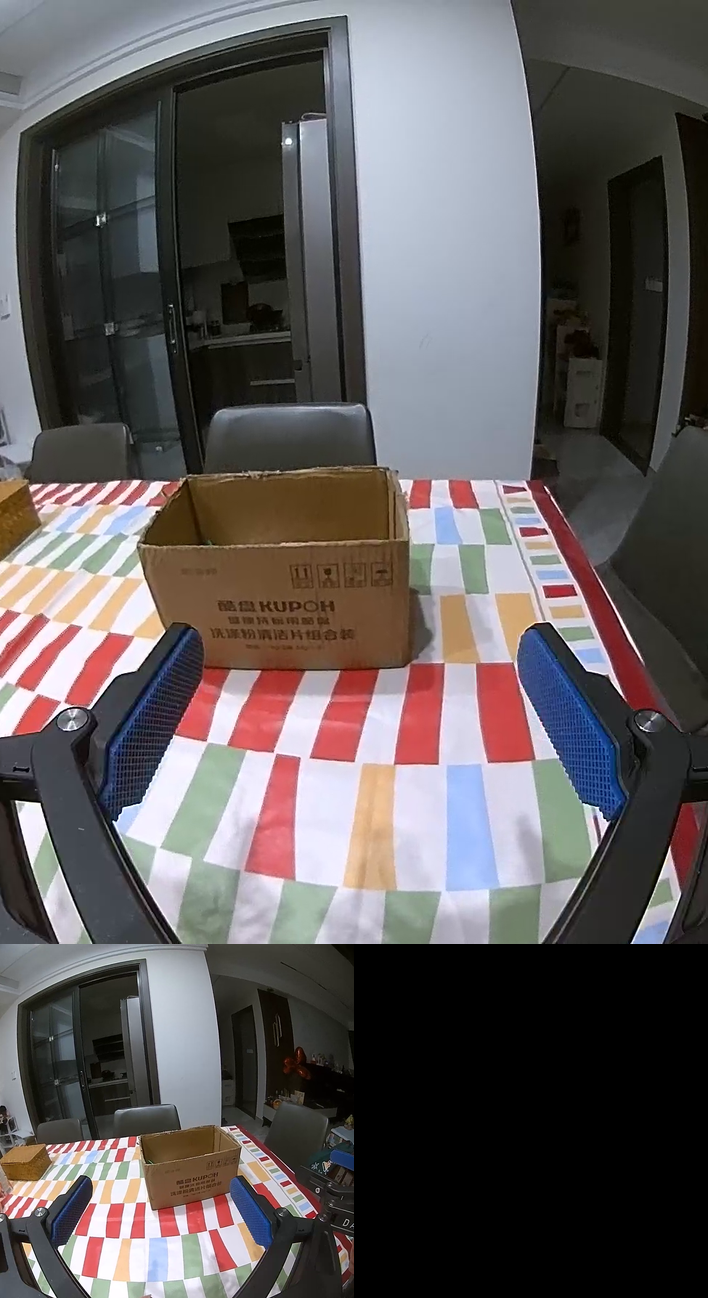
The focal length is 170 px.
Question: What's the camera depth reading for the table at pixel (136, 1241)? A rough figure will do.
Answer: The table at pixel (136, 1241) sits about 29 centimetres away.

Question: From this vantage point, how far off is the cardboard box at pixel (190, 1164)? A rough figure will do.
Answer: Roughly 35 centimetres.

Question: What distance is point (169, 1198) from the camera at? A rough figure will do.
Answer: The camera is 38 centimetres from point (169, 1198).

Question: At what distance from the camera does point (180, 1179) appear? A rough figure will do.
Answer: Roughly 36 centimetres.

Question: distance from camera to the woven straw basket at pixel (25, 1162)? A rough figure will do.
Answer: It's roughly 43 centimetres from the lens.

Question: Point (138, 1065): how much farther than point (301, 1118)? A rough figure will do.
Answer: 86 centimetres farther.

